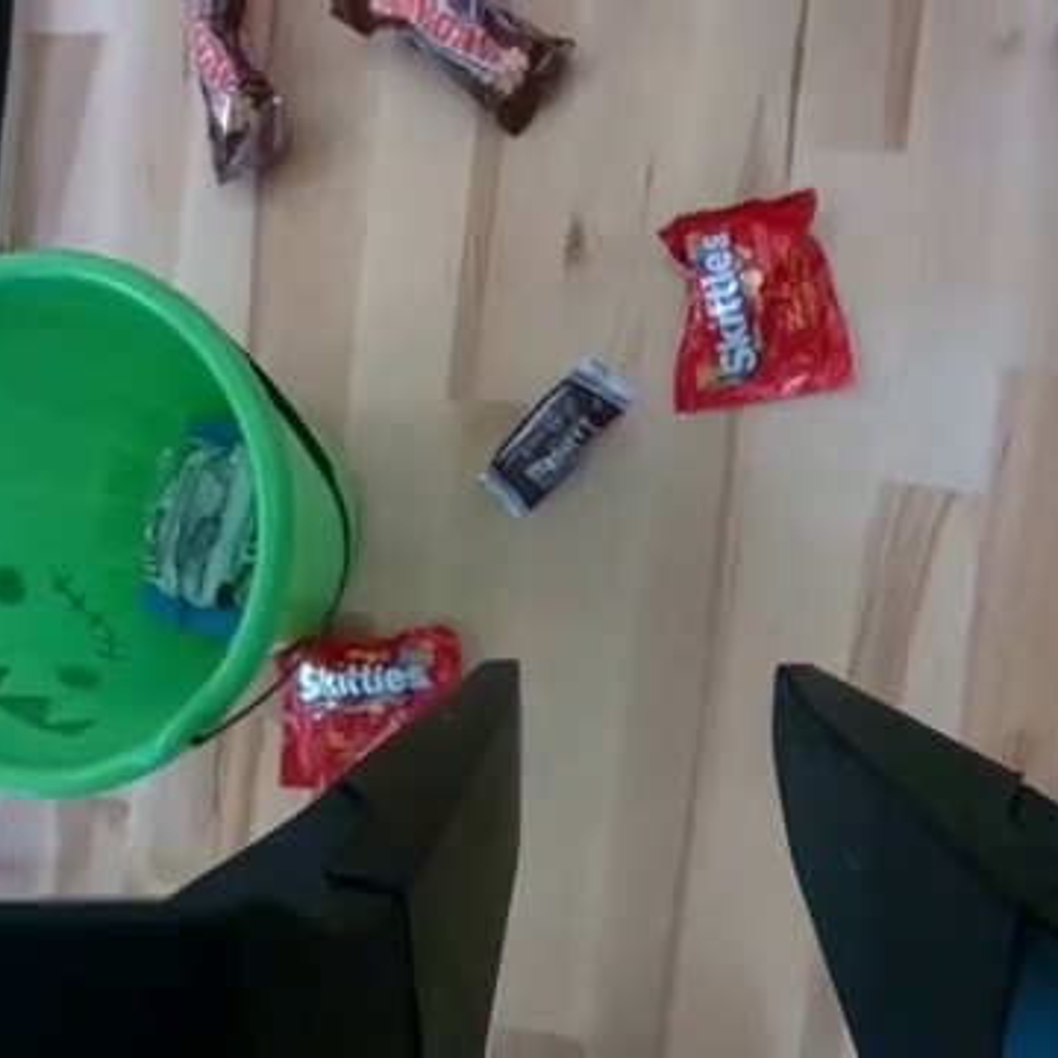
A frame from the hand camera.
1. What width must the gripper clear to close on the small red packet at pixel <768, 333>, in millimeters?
It's about 58 millimeters across.
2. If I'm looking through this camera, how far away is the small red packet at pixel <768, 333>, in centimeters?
Roughly 36.9 centimeters from the viewpoint.
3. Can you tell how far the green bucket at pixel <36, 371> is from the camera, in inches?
Its depth is about 13.5 inches.
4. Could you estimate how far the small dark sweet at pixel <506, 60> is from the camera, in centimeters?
37.7 centimeters.
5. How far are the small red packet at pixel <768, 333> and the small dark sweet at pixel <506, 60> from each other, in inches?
About 5.9 inches.
